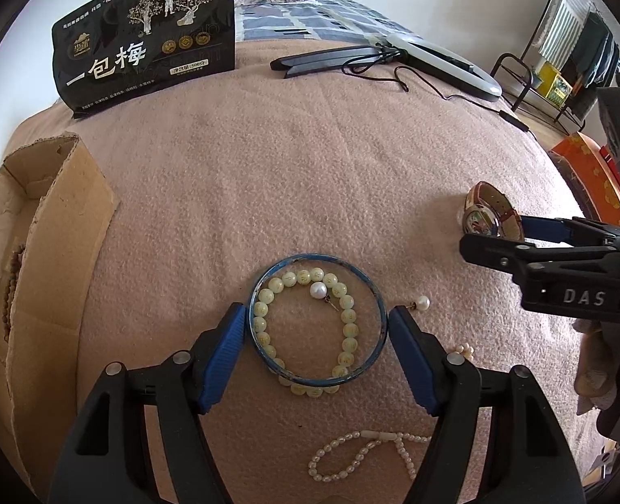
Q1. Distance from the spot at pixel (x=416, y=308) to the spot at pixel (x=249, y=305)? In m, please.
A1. 0.089m

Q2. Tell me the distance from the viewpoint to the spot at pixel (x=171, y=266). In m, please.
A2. 0.126m

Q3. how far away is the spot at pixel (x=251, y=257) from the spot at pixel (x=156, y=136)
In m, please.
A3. 0.149m

